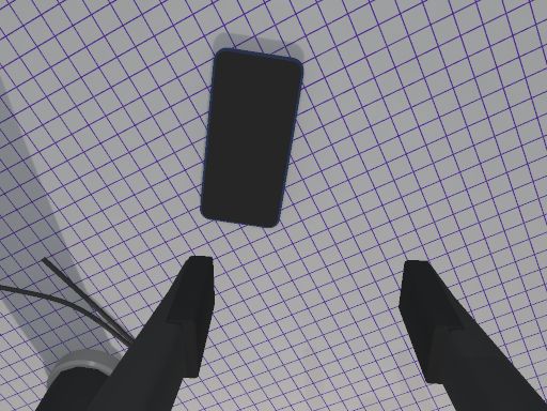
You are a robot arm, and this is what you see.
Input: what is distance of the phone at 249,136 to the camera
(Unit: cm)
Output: 41.3
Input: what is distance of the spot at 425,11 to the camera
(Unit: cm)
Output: 37.7
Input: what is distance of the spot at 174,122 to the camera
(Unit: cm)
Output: 41.9
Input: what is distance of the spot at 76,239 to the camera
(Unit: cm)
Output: 46.8
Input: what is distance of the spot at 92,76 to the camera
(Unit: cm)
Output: 40.6
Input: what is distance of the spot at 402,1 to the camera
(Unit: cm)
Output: 37.5
